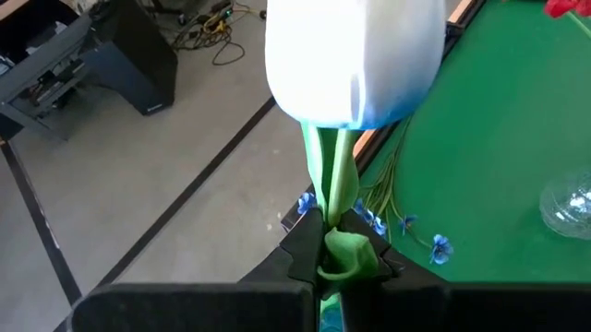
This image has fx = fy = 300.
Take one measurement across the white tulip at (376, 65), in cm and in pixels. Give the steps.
Physical size ≈ 5.0 cm
Edge pixels: (266, 65), (440, 65)
Size in the image = 440 - 266 = 174 px
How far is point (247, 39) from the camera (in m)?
2.32
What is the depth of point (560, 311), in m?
0.04
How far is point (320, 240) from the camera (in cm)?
8.0
